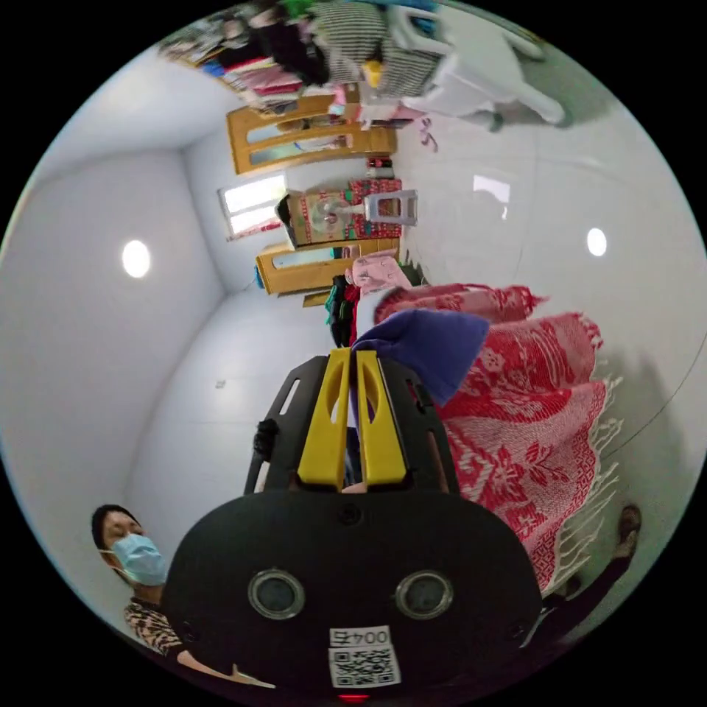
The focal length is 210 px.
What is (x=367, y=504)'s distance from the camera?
0.046 m
